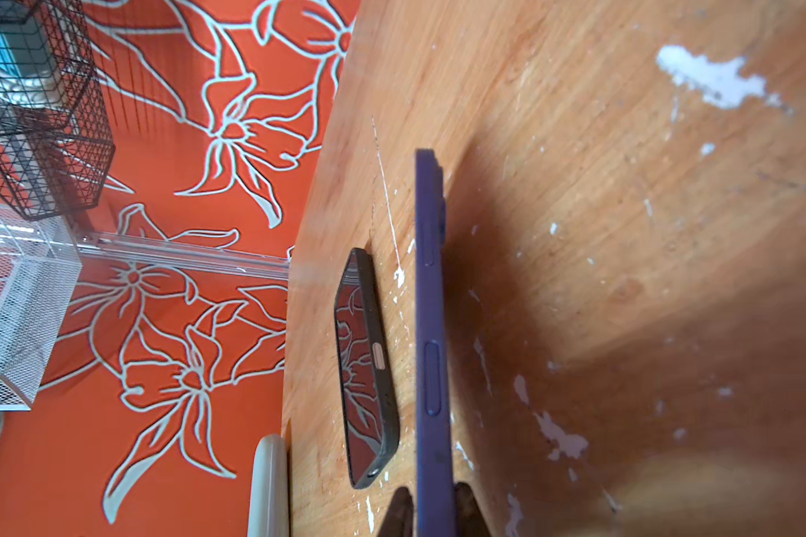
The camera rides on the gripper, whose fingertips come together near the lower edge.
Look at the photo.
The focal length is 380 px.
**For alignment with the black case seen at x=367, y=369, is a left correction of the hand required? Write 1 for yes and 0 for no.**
1

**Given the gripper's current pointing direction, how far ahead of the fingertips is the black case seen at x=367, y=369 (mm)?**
132 millimetres

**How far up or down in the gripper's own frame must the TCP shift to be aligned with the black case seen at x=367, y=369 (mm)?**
down 63 millimetres

